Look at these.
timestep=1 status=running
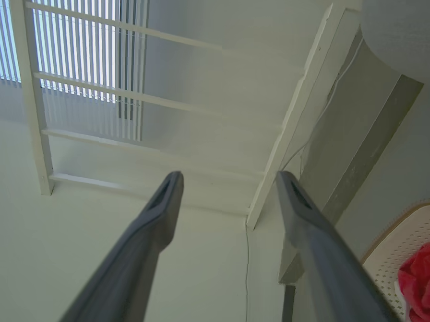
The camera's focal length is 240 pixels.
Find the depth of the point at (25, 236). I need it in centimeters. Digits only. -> 92
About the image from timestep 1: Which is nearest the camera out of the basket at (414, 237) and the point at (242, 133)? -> basket at (414, 237)
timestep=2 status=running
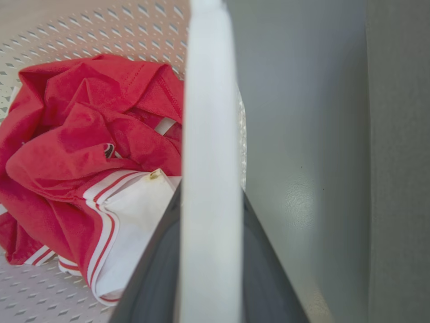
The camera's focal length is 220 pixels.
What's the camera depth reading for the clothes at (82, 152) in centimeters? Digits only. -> 13
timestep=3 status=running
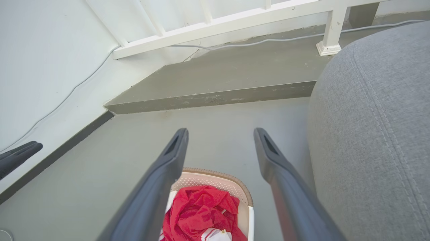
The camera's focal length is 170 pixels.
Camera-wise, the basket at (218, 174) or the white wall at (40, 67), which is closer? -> basket
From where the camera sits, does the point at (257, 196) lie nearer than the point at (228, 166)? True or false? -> True
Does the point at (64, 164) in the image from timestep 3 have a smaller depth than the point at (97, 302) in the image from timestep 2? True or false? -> False
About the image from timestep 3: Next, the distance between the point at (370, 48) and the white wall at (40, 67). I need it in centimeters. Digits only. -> 96
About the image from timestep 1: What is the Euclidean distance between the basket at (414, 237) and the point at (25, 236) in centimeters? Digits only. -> 124
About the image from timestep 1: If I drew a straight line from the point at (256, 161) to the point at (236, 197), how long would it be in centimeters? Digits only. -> 19
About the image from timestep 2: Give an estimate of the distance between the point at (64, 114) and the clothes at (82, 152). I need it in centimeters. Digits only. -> 6
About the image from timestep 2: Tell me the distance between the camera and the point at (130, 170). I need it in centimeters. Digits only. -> 16
